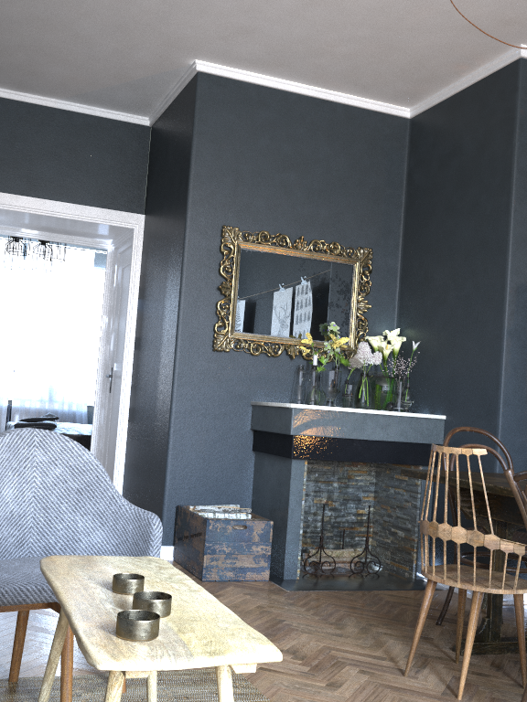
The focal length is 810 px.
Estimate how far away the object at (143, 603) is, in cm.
148.4
